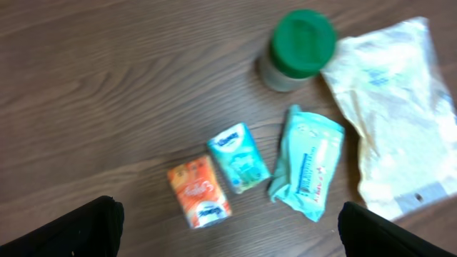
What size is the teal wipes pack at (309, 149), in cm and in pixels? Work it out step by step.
True span ≈ 12.0 cm
Edge pixels: (294, 209), (319, 115)
Span in the image = sqrt((319 - 294)^2 + (209 - 115)^2) = 97 px
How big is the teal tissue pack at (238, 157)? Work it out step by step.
True span ≈ 7.3 cm
Edge pixels: (224, 130), (254, 186)
Span in the image = sqrt((254 - 224)^2 + (186 - 130)^2) = 64 px
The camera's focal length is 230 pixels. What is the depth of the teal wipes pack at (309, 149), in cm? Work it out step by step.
Depth = focal length * true span / span in the image = 230 * 12.0 / 97 = 28.5 cm
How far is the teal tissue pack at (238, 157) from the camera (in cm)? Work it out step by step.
Depth = focal length * true span / span in the image = 230 * 7.3 / 64 = 26.2 cm
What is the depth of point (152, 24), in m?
0.30
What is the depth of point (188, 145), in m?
0.29
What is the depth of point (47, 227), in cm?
6.6
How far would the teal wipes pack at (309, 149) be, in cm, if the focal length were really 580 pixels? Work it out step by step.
Depth = focal length * true span / span in the image = 580 * 12.0 / 97 = 71.8 cm
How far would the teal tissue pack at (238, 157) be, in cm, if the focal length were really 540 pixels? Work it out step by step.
Depth = focal length * true span / span in the image = 540 * 7.3 / 64 = 61.6 cm
